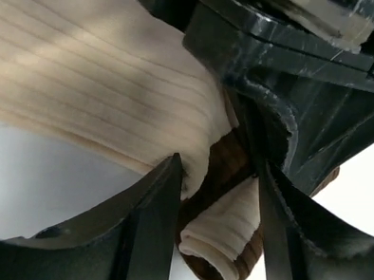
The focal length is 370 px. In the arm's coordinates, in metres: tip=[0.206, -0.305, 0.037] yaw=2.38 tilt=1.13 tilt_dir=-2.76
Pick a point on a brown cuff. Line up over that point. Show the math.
Brown cuff: at (228, 169)
Where the gripper would land: (207, 165)
Gap right in the image ≈ 0.020 m
Gap up in the image ≈ -0.002 m
Image right, in the arm's axes = (cos(yaw), sin(yaw)) = (cos(2.38), sin(2.38)) = (-0.724, 0.690)
Image up, in the arm's axes = (-sin(yaw), cos(yaw)) = (-0.690, -0.724)
Move = gap right * image right + gap up * image up = 0.020 * (-0.724, 0.690) + (-0.002) * (-0.690, -0.724) = (-0.013, 0.015) m
Goal = tip + move = (0.206, -0.305) + (-0.013, 0.015) = (0.193, -0.290) m
Length of the move = sqrt((-0.013)^2 + 0.015^2) = 0.01985 m
Lined up already (within 0.02 m)? 0.01985 < 0.02, so yes
